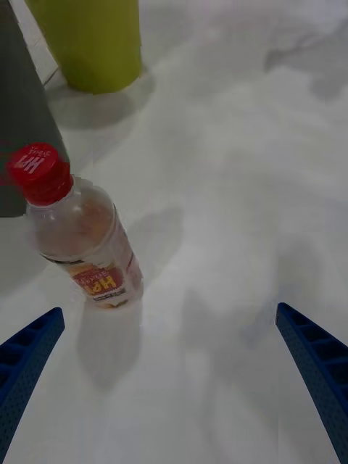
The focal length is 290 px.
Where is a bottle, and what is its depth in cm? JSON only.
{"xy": [80, 228], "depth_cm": 19.5}
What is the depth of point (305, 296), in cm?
32.6
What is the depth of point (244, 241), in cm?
36.4
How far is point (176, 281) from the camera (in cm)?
34.3
